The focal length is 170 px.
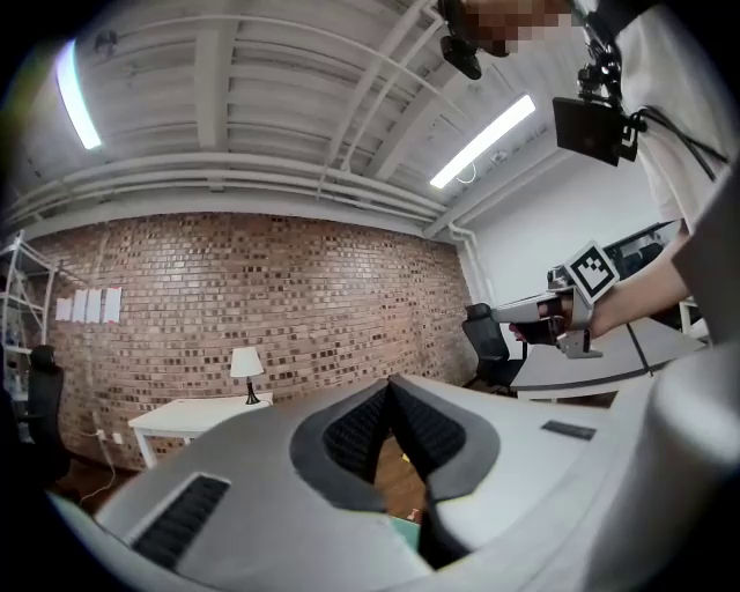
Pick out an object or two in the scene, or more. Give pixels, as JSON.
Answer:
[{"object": "dustpan", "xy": [404, 530]}]

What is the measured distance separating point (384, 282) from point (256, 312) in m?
1.27

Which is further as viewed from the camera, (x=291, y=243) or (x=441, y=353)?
(x=441, y=353)

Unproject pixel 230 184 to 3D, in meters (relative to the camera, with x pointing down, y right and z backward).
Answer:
(-0.918, -1.277, -1.082)

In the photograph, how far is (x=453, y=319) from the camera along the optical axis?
2307 millimetres

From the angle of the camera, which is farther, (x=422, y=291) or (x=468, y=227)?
(x=468, y=227)

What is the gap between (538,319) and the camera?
0.609ft

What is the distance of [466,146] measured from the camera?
1059mm

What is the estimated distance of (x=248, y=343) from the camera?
3.610 ft

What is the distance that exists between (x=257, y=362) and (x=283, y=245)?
102.8 cm

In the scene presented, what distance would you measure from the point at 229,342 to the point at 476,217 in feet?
11.24

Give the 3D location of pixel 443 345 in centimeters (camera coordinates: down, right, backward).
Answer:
(69.6, 82.1, -207.0)

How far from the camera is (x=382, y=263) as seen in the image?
1959 millimetres

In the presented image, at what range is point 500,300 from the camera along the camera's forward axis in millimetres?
2254

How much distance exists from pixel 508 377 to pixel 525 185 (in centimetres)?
246.6

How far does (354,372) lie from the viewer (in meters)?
1.45

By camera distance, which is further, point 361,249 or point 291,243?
point 361,249

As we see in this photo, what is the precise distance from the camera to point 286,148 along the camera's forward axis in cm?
129.5
